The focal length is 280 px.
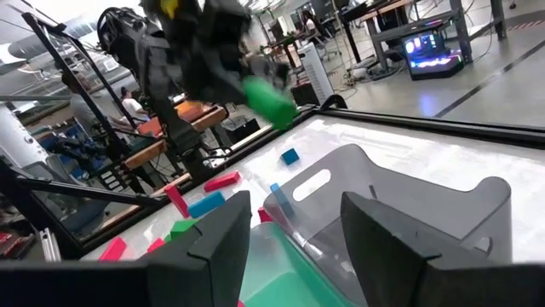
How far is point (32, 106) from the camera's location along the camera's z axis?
3.73 metres

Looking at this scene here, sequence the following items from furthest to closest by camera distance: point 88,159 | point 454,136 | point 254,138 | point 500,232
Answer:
point 88,159, point 254,138, point 454,136, point 500,232

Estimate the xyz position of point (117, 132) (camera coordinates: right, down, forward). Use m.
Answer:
(-1.141, -0.146, 2.047)

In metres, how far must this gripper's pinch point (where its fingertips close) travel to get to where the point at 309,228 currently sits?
0.25

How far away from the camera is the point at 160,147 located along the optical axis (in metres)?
1.90

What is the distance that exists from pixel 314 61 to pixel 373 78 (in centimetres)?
159.2

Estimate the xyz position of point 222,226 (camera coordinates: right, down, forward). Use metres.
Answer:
(-0.013, 0.019, 0.073)

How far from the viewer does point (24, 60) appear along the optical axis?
357.6 cm

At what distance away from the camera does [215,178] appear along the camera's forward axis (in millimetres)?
674

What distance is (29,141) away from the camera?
329.6 centimetres

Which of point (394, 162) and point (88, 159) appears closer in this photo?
point (394, 162)

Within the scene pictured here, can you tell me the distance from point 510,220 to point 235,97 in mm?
235

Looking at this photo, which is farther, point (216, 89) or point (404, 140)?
point (404, 140)

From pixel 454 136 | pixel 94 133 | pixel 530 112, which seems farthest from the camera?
pixel 94 133

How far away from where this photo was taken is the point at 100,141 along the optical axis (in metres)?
2.06

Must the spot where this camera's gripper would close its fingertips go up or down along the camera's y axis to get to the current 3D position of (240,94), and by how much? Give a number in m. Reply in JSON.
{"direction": "up", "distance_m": 0.074}

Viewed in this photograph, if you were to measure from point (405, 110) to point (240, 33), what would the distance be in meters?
2.38

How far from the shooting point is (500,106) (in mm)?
1771

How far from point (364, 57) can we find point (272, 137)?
12.063 ft

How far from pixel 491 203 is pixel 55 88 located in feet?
16.43

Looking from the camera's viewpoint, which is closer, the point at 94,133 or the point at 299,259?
the point at 299,259

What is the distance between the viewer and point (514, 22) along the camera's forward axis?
9.502ft

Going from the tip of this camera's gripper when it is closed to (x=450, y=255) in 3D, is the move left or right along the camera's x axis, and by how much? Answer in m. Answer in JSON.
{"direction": "right", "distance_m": 0.028}

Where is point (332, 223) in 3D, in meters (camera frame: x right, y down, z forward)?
(0.077, 0.090, 0.353)

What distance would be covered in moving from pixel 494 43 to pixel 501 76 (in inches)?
35.40

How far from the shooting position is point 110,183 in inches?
74.28

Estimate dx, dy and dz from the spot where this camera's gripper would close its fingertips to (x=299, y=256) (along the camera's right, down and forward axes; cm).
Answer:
(1.4, 7.4, 13.8)
